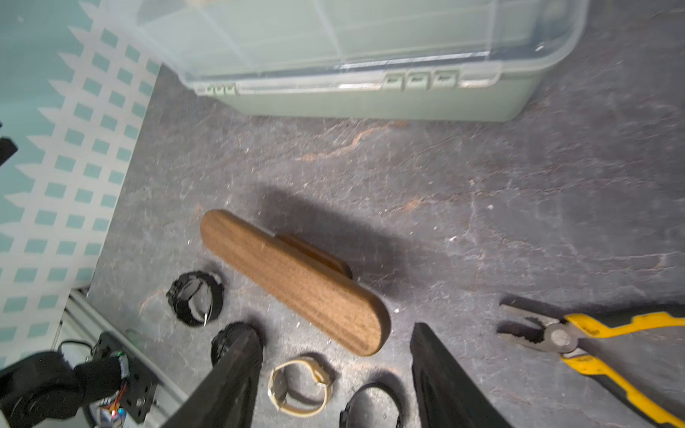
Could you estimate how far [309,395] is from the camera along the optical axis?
0.314m

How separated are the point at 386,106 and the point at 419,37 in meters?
0.096

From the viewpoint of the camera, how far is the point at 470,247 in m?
0.271

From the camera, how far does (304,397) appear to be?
315 mm

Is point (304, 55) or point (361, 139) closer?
point (304, 55)

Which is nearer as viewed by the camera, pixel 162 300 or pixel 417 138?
pixel 417 138

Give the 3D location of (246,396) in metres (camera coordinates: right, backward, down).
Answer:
(-0.027, -0.070, 0.047)

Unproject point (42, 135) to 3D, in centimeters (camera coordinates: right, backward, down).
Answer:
(-66.0, -51.6, -16.1)

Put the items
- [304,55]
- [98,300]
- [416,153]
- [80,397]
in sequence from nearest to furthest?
[304,55] < [416,153] < [80,397] < [98,300]

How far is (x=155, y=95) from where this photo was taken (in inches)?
23.85

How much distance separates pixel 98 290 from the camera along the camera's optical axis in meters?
0.551

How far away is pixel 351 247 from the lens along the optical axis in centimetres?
32.4

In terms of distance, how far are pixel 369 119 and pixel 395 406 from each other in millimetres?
318

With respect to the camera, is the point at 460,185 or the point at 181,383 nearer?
the point at 460,185

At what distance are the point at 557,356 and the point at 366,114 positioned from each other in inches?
11.74

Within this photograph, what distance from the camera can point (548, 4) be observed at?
153 mm

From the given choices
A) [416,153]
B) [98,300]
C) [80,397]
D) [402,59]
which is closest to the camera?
[402,59]

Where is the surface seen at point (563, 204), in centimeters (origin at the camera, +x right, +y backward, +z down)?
(20.7, -24.7, -0.9)

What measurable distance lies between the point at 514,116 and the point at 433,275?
175 mm

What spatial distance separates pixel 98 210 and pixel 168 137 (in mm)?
295

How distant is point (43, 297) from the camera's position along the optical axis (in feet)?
1.835

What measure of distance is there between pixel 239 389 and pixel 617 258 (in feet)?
1.001

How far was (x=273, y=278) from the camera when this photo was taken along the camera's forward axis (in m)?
0.264
